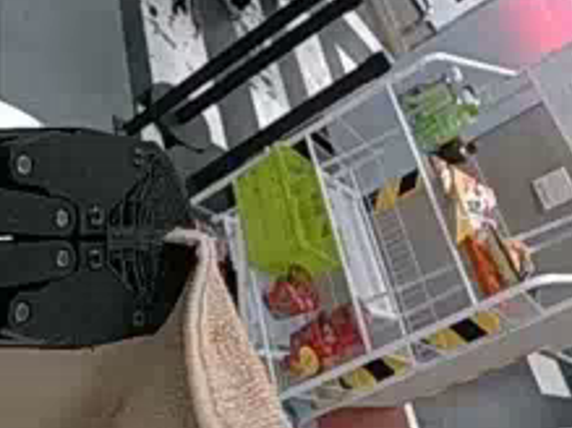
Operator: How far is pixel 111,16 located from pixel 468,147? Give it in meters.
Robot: ~1.60 meters.
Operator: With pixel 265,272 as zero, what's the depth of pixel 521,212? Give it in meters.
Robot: ~0.29 meters.
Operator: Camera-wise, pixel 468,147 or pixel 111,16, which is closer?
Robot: Pixel 468,147.
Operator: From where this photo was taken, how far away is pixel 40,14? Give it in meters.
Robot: ~2.06 meters.
